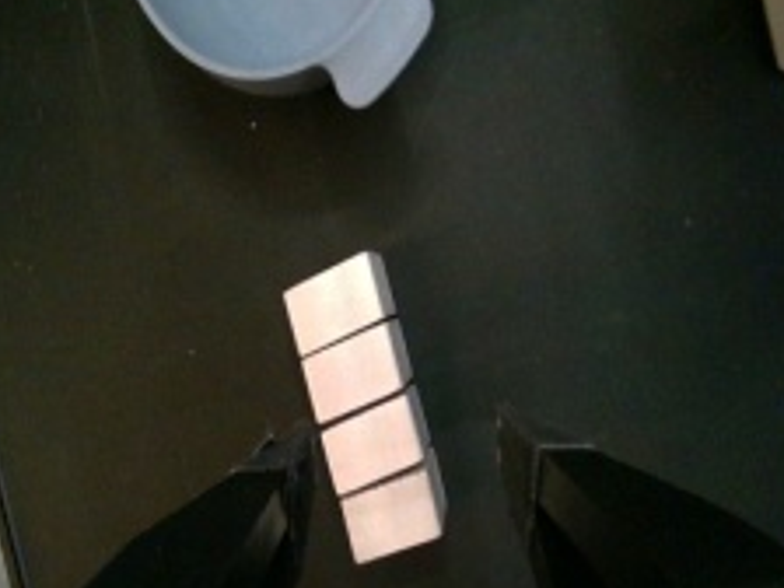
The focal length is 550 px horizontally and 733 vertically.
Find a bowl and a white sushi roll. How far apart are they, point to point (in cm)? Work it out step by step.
Bowl: at (274, 8), depth: about 25.7 cm
White sushi roll: at (376, 442), depth: about 22.1 cm
Difference in the image plane: about 15.7 cm
Depth difference = 25.7 - 22.1 = 3.6 cm
Straight-line distance = sqrt(difference in the image plane^2 + depth difference^2) = sqrt(15.7^2 + 3.6^2) = 16.1 cm
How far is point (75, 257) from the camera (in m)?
0.282
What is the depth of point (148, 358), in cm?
27.7
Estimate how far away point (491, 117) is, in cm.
24.7
